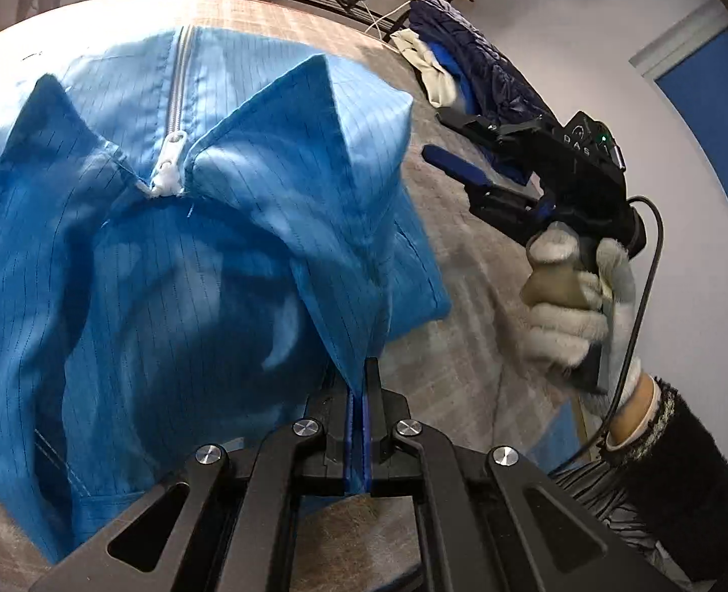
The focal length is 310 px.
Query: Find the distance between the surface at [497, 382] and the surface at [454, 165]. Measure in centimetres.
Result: Approx. 16.4 cm.
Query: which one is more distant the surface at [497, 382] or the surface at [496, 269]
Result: The surface at [496, 269].
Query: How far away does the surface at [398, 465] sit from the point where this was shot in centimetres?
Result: Approx. 7.1 cm.
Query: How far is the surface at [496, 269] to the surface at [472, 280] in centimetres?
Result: Approx. 5.0 cm.
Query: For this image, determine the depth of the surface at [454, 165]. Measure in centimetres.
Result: Approx. 19.5 cm.
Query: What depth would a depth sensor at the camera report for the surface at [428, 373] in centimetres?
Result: Approx. 18.3 cm.
